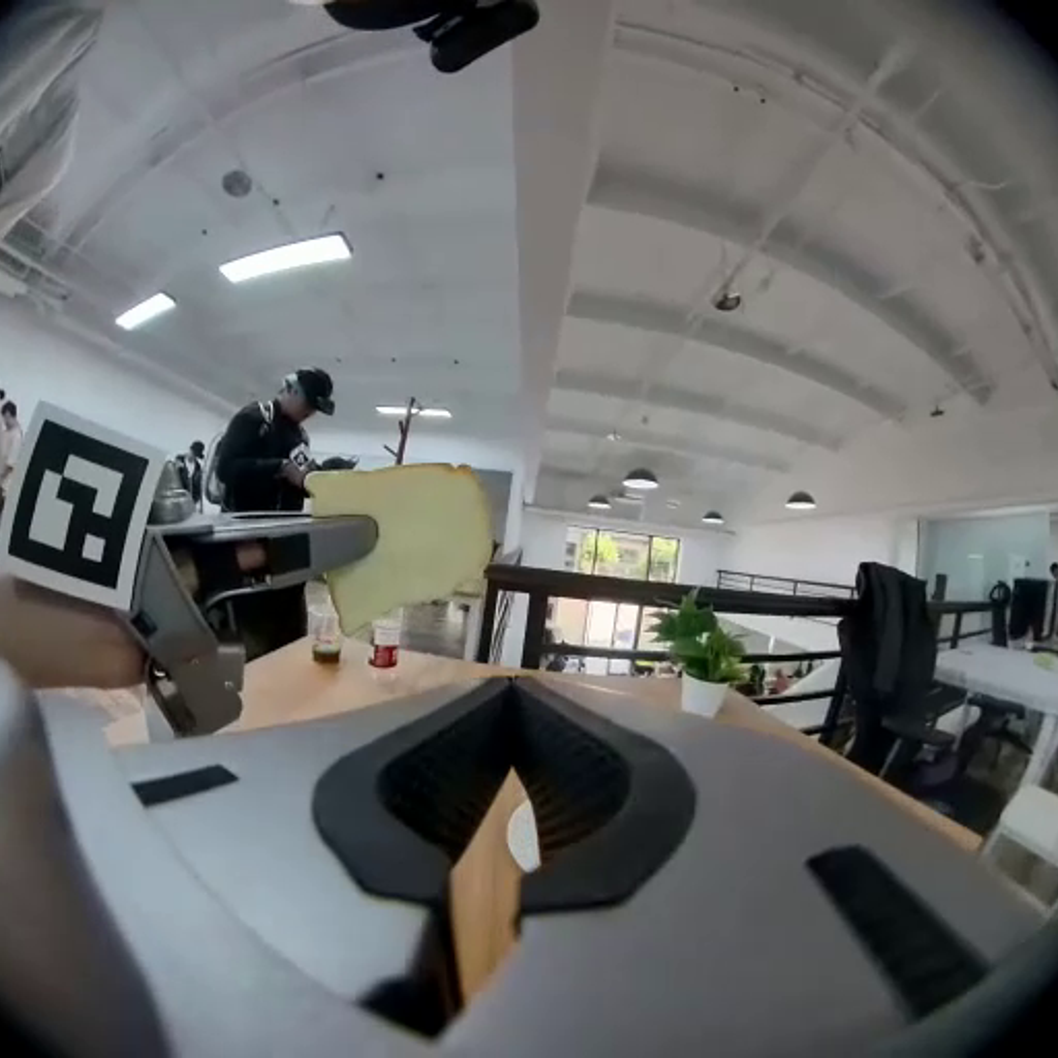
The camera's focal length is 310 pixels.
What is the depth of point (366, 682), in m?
0.591
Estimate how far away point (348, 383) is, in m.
5.265
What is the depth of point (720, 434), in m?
5.009
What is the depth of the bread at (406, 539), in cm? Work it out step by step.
Physical size ~ 9.5 cm
Edge pixels: (394, 467), (417, 603)
Size in pixels = sqrt((417 - 394)**2 + (603 - 467)**2) = 138 px
Depth = focal length * physical size / size in pixels = 310 * 9.5 / 138 = 21.3 cm
